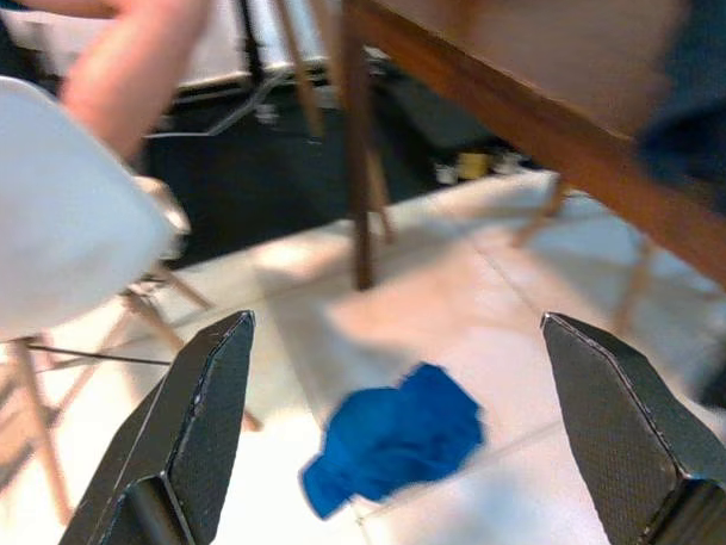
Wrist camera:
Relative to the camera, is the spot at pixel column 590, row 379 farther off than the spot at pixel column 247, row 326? no
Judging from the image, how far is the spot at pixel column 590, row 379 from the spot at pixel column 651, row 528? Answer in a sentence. In the real scene, the spot at pixel column 590, row 379 and the spot at pixel column 651, row 528 are separated by 25 millimeters, point to point.
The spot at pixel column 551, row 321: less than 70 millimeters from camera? no
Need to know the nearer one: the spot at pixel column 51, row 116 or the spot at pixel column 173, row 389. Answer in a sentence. In the comparison between the spot at pixel column 51, row 116 and the spot at pixel column 173, row 389, the closer to the camera is the spot at pixel column 173, row 389.
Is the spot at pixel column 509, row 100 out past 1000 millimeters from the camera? no
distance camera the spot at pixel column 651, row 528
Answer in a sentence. The camera is separated from the spot at pixel column 651, row 528 by 74 millimeters.
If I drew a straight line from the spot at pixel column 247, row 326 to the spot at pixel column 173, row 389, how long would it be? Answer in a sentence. In the real scene, the spot at pixel column 247, row 326 and the spot at pixel column 173, row 389 are separated by 50 millimeters, point to point.
